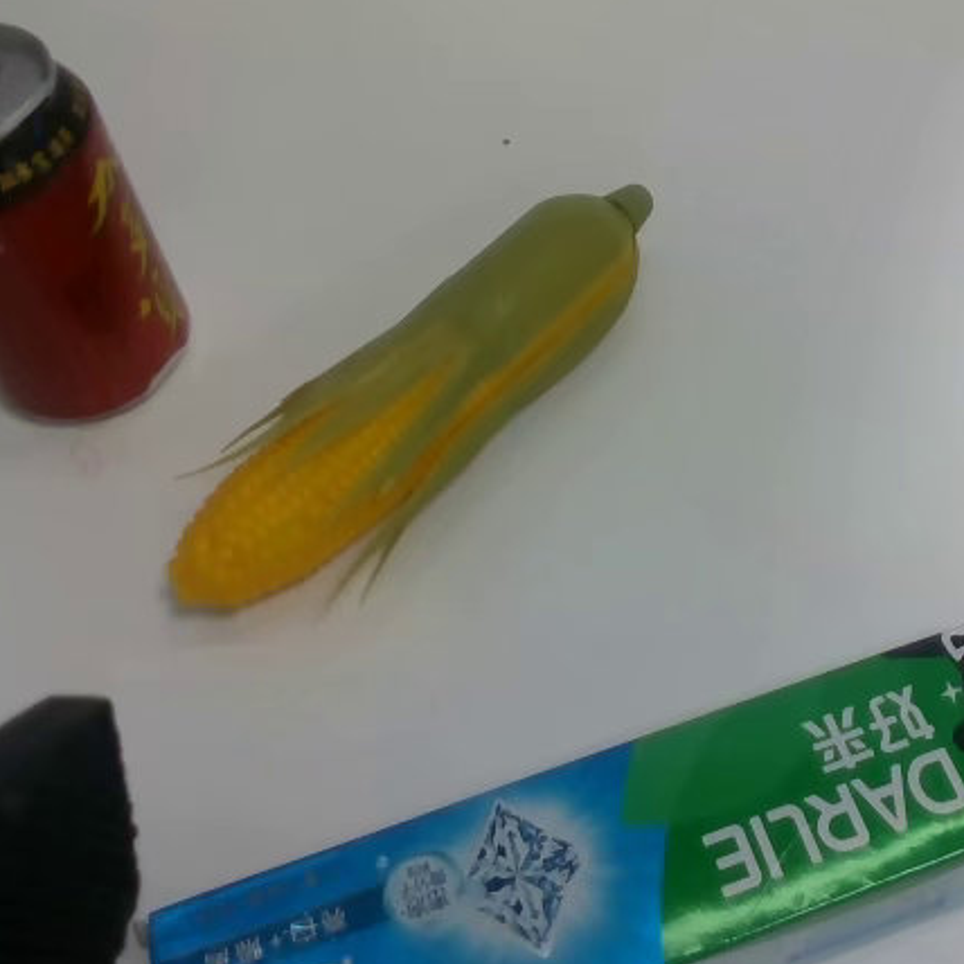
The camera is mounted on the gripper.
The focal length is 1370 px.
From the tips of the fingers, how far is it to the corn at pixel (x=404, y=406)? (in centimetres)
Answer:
31 cm
